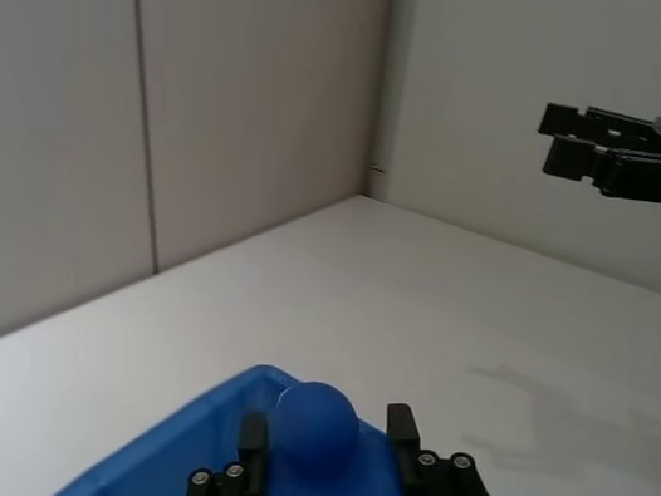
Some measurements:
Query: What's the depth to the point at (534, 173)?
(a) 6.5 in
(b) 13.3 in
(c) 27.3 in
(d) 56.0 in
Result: (c) 27.3 in
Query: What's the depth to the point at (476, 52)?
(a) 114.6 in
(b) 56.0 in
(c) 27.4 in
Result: (c) 27.4 in
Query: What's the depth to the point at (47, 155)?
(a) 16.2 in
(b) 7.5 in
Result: (a) 16.2 in
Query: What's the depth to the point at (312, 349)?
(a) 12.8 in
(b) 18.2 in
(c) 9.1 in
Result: (b) 18.2 in
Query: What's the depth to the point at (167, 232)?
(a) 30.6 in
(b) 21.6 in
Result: (b) 21.6 in
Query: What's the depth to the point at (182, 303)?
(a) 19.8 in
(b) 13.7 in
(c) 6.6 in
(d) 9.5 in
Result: (a) 19.8 in
